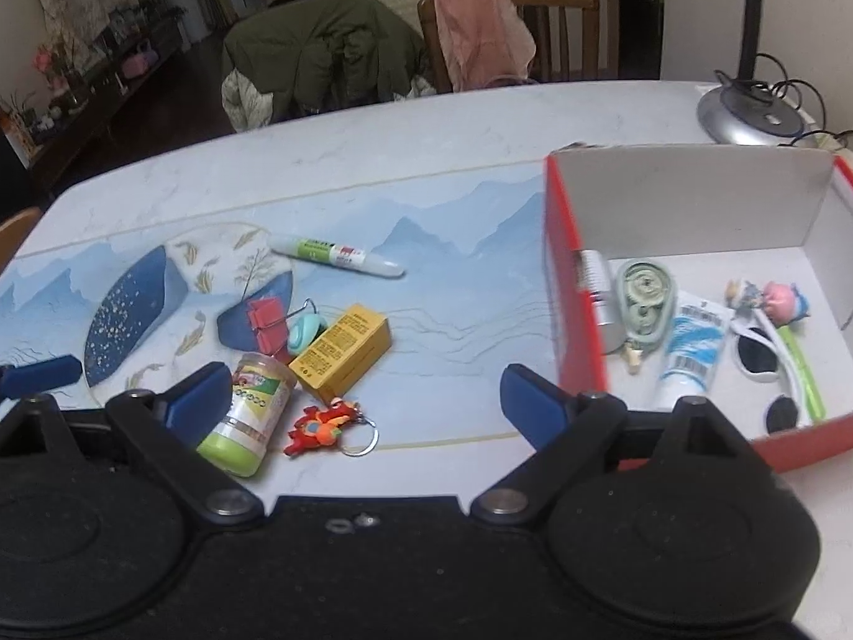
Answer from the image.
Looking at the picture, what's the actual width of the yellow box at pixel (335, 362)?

4.2 cm

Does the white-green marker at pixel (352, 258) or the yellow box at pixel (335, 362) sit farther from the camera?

The white-green marker

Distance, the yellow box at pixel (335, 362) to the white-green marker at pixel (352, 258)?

11.6 cm

